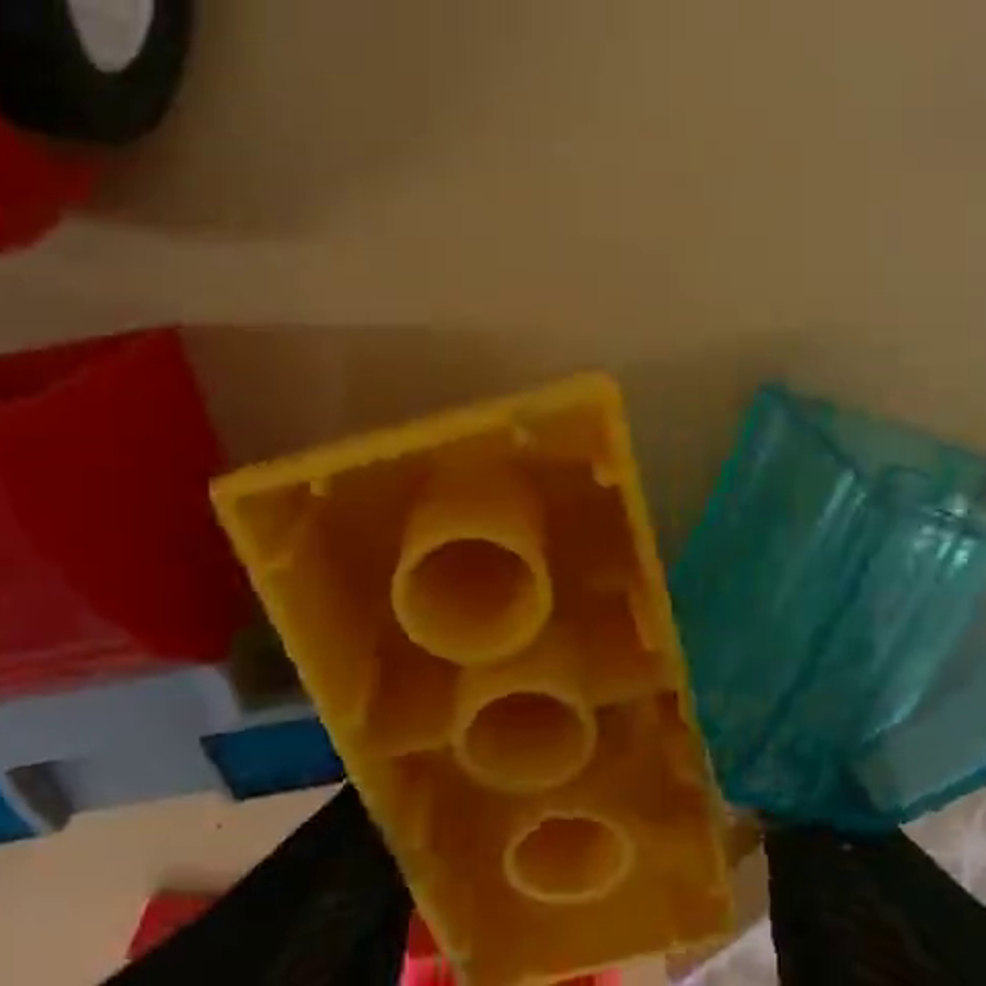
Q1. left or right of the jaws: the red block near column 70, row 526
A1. Left.

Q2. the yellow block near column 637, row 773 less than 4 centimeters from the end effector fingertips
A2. yes

